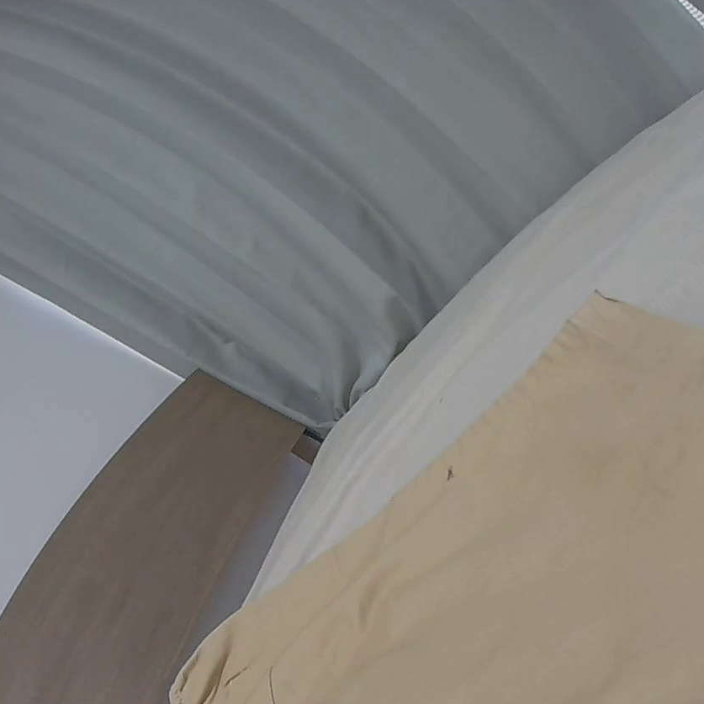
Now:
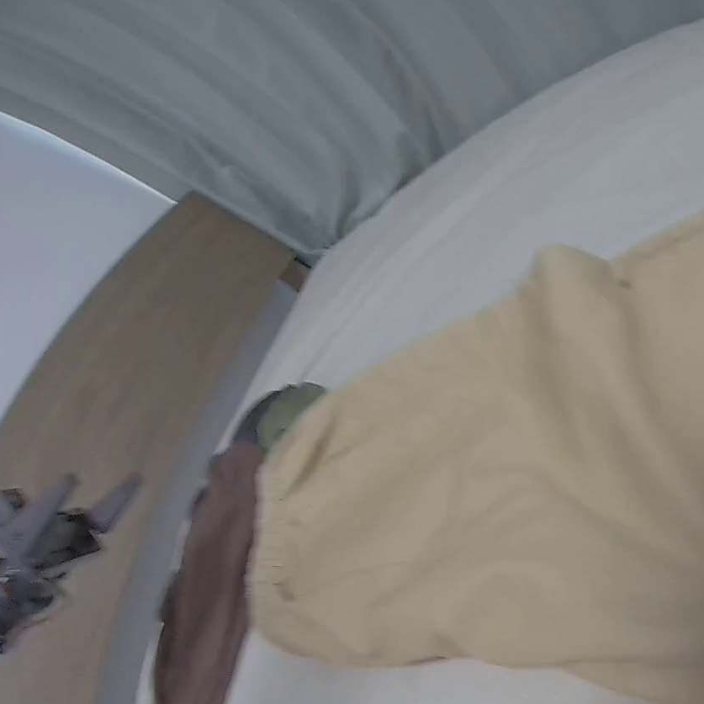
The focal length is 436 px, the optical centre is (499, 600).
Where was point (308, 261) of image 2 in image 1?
[318, 434]
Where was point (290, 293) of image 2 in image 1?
[304, 467]
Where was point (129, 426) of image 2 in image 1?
[133, 622]
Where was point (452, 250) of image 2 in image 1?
[413, 454]
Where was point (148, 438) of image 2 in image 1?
[153, 635]
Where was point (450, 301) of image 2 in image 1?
hidden
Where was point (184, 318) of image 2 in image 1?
[191, 503]
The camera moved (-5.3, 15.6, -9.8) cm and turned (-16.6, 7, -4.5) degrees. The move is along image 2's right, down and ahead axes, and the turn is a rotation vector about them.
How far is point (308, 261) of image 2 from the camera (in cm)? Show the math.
Same point in image 1: (318, 434)
Lens distortion: too large to triangulate
Depth ≈ 107.0 cm
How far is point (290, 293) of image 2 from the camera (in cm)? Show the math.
Same point in image 1: (304, 467)
Lens distortion: too large to triangulate
Depth ≈ 104.2 cm
